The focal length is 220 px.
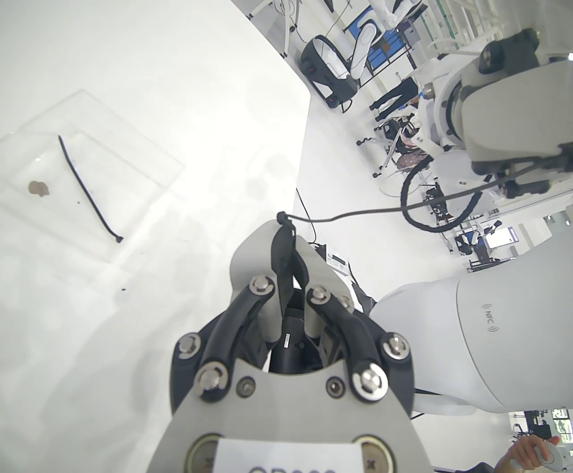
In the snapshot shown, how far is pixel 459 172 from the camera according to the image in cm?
21.6

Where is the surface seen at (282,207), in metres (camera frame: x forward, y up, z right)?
(0.332, 0.045, -0.014)

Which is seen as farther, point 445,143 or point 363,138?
point 363,138

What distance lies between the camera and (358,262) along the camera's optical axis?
1.804 metres

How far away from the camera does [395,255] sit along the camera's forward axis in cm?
236.1

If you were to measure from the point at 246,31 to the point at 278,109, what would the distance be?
20.1cm

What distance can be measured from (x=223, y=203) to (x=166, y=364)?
171 millimetres

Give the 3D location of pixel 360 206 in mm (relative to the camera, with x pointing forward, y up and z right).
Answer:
(2180, 303, 701)

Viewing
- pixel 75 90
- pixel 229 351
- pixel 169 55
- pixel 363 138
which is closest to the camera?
pixel 229 351

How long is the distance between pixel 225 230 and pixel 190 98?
7.31 inches

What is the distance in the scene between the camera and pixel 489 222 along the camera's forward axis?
4.405 metres

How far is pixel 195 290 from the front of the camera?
201 millimetres

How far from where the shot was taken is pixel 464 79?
0.129 m

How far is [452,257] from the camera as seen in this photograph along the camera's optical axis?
3928 mm

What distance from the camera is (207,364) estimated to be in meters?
0.062

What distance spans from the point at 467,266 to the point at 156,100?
18.827 ft

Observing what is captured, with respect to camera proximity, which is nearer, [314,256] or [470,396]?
[314,256]
